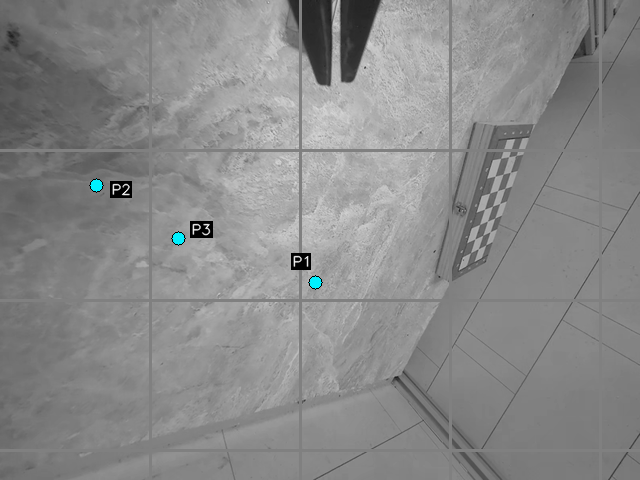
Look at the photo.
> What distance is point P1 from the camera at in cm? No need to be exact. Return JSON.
{"estimate_cm": 31}
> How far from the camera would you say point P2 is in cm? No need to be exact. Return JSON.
{"estimate_cm": 17}
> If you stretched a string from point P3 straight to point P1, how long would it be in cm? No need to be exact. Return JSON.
{"estimate_cm": 15}
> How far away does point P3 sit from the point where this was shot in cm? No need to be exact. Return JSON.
{"estimate_cm": 21}
